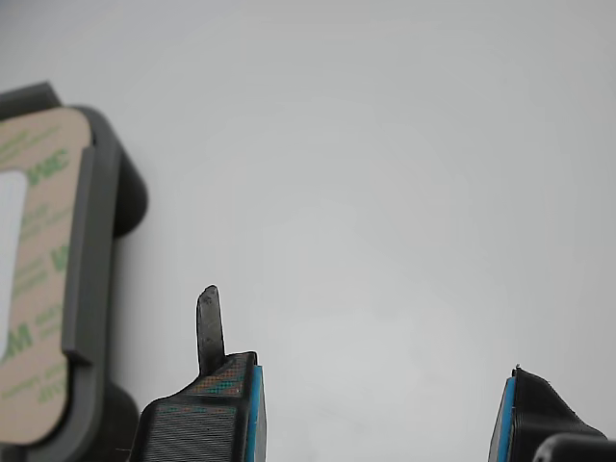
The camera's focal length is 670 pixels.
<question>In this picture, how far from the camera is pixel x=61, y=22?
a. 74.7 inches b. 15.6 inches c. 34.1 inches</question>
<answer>b</answer>
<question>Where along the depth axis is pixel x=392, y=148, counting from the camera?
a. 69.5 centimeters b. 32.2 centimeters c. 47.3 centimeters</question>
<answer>b</answer>
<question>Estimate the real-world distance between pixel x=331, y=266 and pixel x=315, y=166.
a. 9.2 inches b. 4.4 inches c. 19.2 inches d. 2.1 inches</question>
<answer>d</answer>
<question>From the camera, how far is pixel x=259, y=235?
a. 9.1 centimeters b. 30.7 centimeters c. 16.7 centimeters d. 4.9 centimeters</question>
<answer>b</answer>
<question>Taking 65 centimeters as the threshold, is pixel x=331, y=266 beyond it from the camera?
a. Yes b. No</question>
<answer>b</answer>
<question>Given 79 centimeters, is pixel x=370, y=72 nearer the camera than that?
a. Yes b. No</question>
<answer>a</answer>
